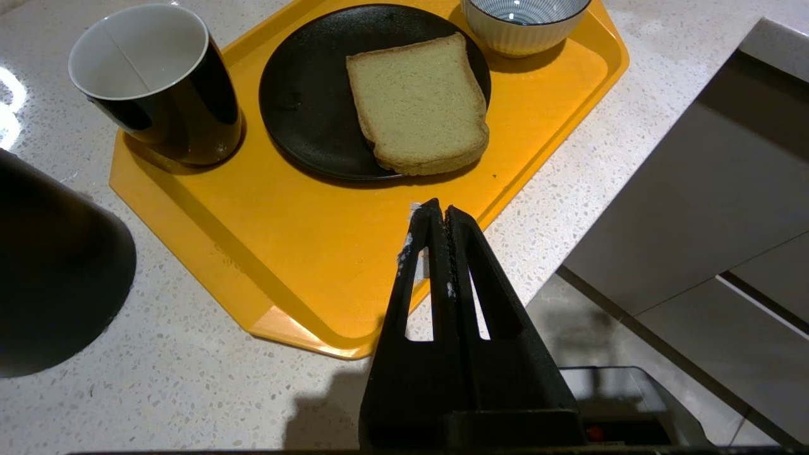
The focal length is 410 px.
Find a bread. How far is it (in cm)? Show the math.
Location: (420, 103)
Opposite edges: (359, 122), (483, 95)
Apparent size = √((483 − 359)² + (122 − 95)²) = 127 px
Actual size ≈ 10.5 cm
Distance from the camera = focal length × actual size / apparent size = 410 × 10.5 / 127 = 33.9 cm
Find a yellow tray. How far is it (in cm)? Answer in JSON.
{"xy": [303, 253], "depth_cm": 31.8}
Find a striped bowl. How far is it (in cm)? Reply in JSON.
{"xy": [524, 26], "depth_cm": 33.8}
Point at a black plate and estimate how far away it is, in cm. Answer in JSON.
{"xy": [297, 108], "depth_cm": 36.5}
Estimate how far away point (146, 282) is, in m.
0.31
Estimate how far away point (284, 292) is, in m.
0.30
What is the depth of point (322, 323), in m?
0.29
